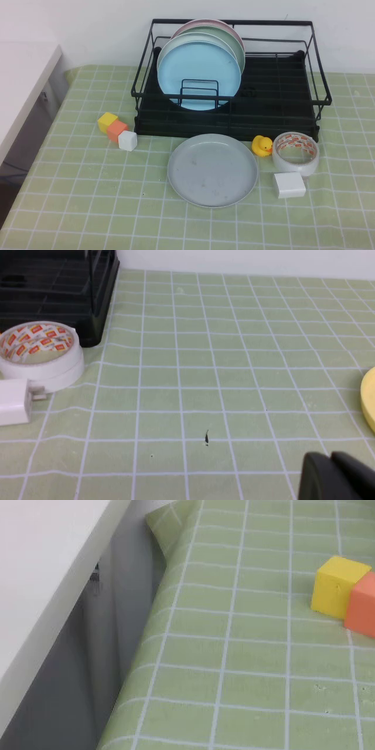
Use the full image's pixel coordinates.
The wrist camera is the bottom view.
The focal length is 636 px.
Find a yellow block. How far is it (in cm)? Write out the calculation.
Location: (339, 583)
Endpoints: (321, 613), (350, 559)
Size in pixels = sqrt((350 - 321)^2 + (613 - 559)^2) = 61 px
Actual size: about 4.9 cm
Distance = focal length * actual size / size in pixels = 636 * 4.9 / 61 = 51.1 cm
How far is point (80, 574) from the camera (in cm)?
56.2
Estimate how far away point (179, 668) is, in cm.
46.7
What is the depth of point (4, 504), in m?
0.629
